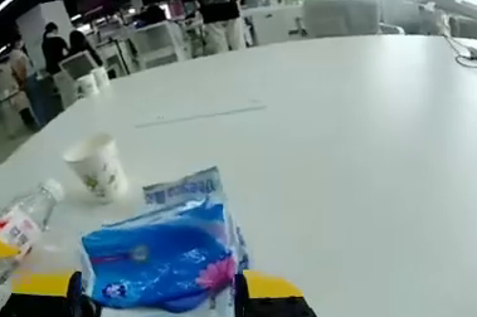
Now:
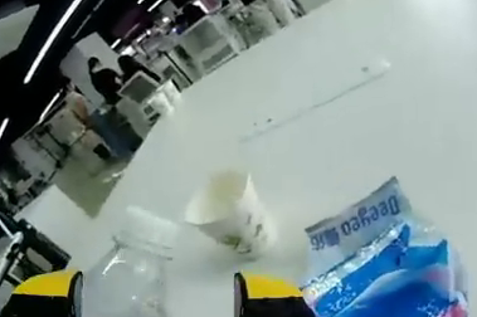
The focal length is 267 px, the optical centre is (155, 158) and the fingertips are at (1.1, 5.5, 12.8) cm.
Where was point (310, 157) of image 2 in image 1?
[174, 147]
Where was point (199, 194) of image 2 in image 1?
[80, 144]
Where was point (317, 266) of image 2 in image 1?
[143, 212]
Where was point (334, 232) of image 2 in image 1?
[162, 193]
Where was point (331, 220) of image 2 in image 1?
[162, 185]
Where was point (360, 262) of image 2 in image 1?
[168, 213]
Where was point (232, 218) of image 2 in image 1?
[91, 160]
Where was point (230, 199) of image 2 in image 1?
[96, 148]
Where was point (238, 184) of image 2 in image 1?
[106, 141]
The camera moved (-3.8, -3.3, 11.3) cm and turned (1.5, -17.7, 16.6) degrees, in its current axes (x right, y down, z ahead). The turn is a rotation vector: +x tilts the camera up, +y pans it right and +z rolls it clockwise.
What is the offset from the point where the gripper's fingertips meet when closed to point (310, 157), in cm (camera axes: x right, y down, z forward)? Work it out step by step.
In image 1: (174, 147)
Lens distortion: too large to triangulate
Estimated depth ≈ 29.7 cm
Right of the camera ≈ 19.7 cm
Down from the camera ≈ -0.1 cm
From the fingertips = (right, down, depth) − fingertips = (19.7, -0.1, 29.7) − (1.1, 5.5, 12.8) = (18.6, -5.6, 16.9) cm
Between the fingers? no
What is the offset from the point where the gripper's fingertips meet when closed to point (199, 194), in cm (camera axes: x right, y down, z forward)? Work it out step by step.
In image 1: (80, 144)
Lens distortion: too large to triangulate
Estimated depth ≈ 27.7 cm
Right of the camera ≈ 4.7 cm
Down from the camera ≈ 3.8 cm
From the fingertips = (right, down, depth) − fingertips = (4.7, 3.8, 27.7) − (1.1, 5.5, 12.8) = (3.6, -1.7, 14.9) cm
Between the fingers? no
